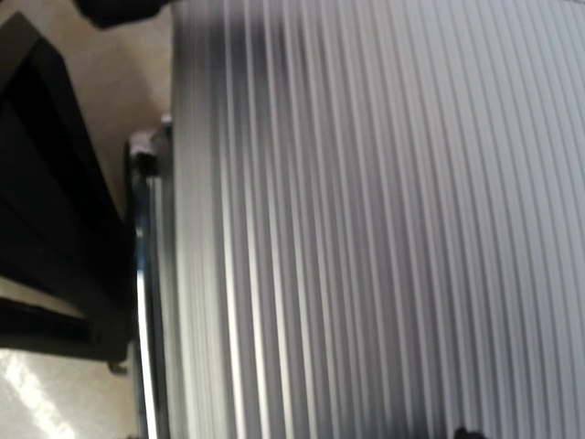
**Question:** From the camera's point of view, which is nearer: point 55,70 or point 134,28?
**Answer:** point 55,70

**Question:** What's the z-distance of point 54,336 from the camera? (in centimetres) No need to be exact. Write numbers in words.
**Answer:** eleven centimetres

**Question:** Give the depth of point 17,277 relative to the camera. (in centimetres) No need to be exact. Write numbers in words.
**Answer:** twelve centimetres

**Question:** Straight-line distance, point 54,336 to point 26,257? (in centimetres) No need to be exact. Write numbers in words.
**Answer:** four centimetres

**Question:** whether point 90,262 is farther from the viewer than point 55,25
True or false?
**Answer:** false

**Question:** Depth to point 26,257, please. (in centimetres) No need to be exact. Write numbers in words.
**Answer:** eight centimetres

**Question:** Can you estimate how far point 134,28 is from point 55,25? (in centimetres) No need to be exact. Write numbers in words.
**Answer:** three centimetres

